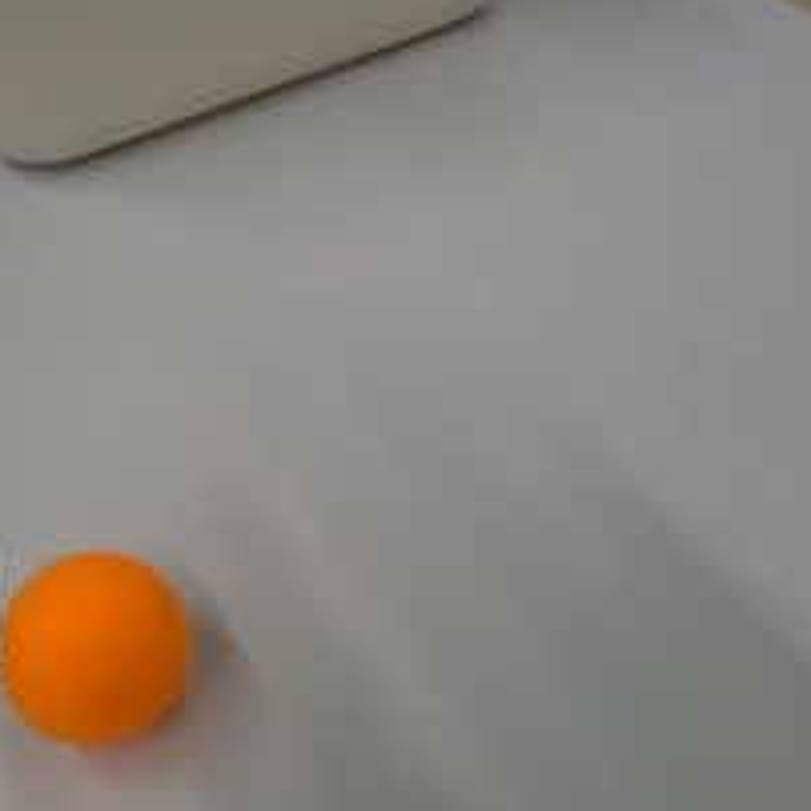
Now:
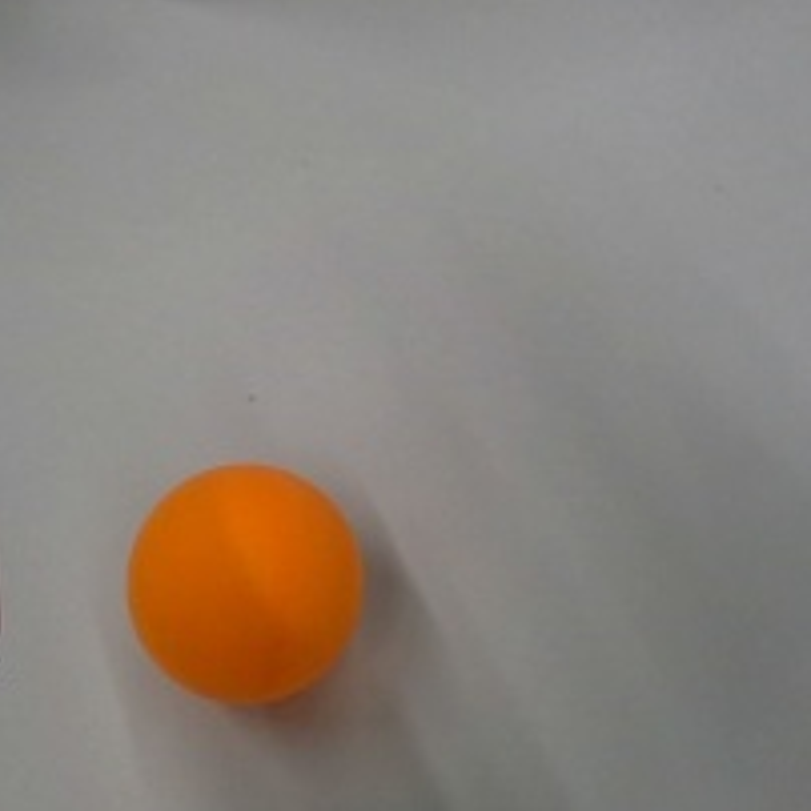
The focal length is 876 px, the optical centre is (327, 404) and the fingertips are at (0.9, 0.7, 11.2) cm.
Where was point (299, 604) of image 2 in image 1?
[136, 658]
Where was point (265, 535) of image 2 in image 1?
[107, 604]
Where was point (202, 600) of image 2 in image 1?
[54, 658]
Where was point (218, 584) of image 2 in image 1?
[68, 644]
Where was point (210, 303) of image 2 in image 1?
[67, 432]
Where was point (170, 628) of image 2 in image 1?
[28, 683]
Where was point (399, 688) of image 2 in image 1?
[229, 728]
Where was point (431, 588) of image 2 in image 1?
[255, 646]
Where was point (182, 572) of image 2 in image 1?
[37, 637]
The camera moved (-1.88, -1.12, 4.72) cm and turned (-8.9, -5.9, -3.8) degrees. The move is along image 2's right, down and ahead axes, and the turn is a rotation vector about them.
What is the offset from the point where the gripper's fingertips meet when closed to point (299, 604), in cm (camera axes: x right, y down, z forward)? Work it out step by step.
Same point in image 1: (136, 658)
Lens distortion: small
Without the rotation = (136, 658) rotated by (8.9, 5.9, 3.8) degrees = (222, 503)
Disparity in y = 503 - 604 = -101 px
Pixels from centre = 503 - 404 = 99 px
Depth = (focal length · move down - pixels from centre · move ahead) / disparity = (876 · (-1.12) - 99 · 4.72) / (-101) = (-981.12 - 467.28) / (-101) = -1448.4 / (-101) = 14.3 cm
Right of the camera = (x - centre x) · depth / focal length = (299 - 327) · 14.3 / 876 = -0.5 cm
Down from the camera = (y - centre y) · depth / focal length = (604 - 404) · 14.3 / 876 = 3.3 cm
Offset = (right, down, depth) - fingertips = (-0.5, 3.3, 14.3) - (0.9, 0.7, 11.2) = (-1.4, 2.6, 3.1) cm
Would the fingertips close on that exact spot? no
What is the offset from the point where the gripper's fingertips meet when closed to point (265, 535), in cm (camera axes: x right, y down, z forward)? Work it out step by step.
Same point in image 1: (107, 604)
Lens distortion: small
Without the rotation = (107, 604) rotated by (8.9, 5.9, 3.8) degrees = (197, 451)
Disparity in y = 451 - 535 = -84 px
Pixels from centre = 451 - 404 = 47 px
Depth = (focal length · move down - pixels from centre · move ahead) / disparity = (876 · (-1.12) - 47 · 4.72) / (-84) = (-981.12 - 221.84) / (-84) = -1202.96 / (-84) = 14.3 cm
Right of the camera = (x - centre x) · depth / focal length = (265 - 327) · 14.3 / 876 = -1.0 cm
Down from the camera = (y - centre y) · depth / focal length = (535 - 404) · 14.3 / 876 = 2.1 cm
Offset = (right, down, depth) - fingertips = (-1.0, 2.1, 14.3) - (0.9, 0.7, 11.2) = (-1.9, 1.4, 3.1) cm
Would the fingertips close on that exact spot? no
